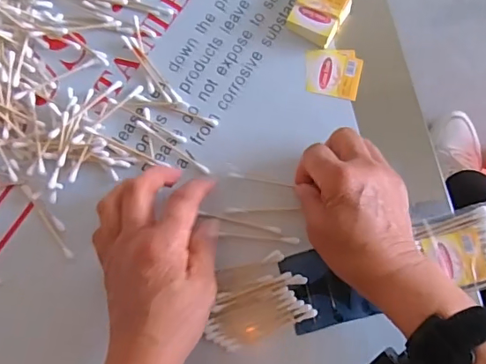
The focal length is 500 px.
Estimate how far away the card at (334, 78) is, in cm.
43.1
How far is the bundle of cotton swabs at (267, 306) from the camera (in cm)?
37.8
